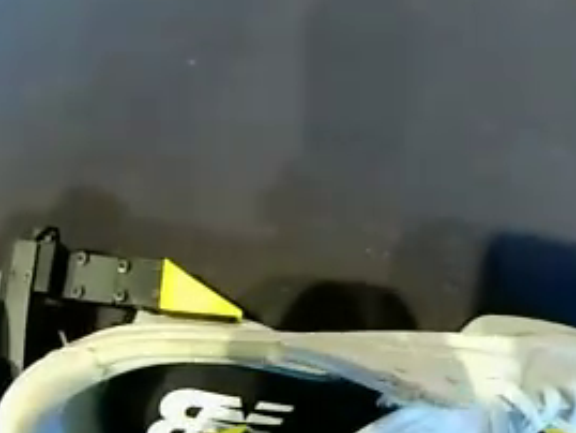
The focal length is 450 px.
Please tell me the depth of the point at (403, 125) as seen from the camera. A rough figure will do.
24 cm.
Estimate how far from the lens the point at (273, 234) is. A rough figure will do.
23 cm.
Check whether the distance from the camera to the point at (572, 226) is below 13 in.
Yes.
